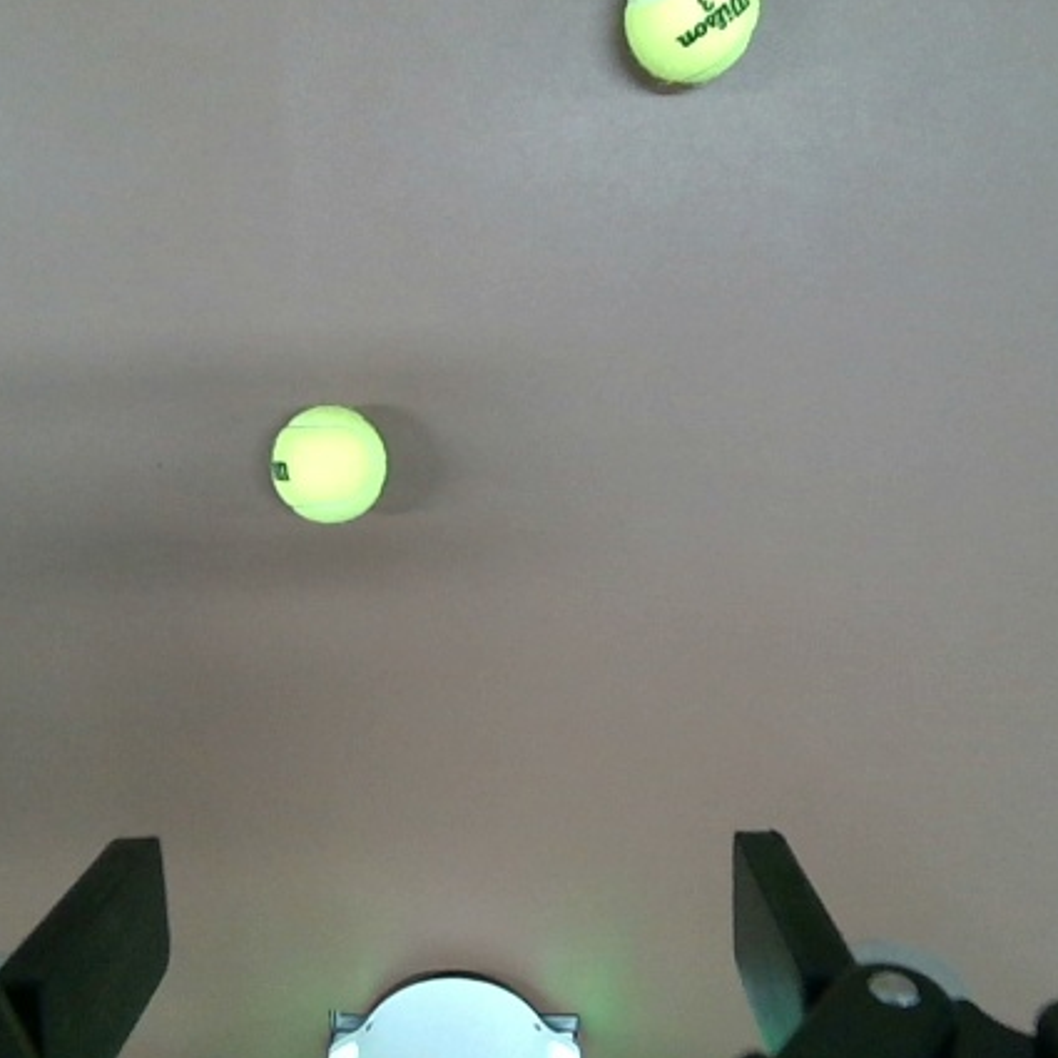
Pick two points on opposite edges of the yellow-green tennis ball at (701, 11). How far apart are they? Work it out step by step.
Actual size ≈ 6.6 cm
Endpoints: (626, 11), (758, 11)
Size in pixels = 758 − 626 = 132 px
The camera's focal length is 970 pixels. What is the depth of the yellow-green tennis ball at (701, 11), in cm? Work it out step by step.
Depth = focal length × actual size / size in pixels = 970 × 6.6 / 132 = 48.5 cm
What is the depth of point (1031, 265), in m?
0.569
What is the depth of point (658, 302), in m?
0.576
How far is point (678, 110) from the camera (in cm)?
54.7
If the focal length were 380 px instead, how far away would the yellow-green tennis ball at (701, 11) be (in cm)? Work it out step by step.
Depth = focal length × actual size / size in pixels = 380 × 6.6 / 132 = 19.0 cm
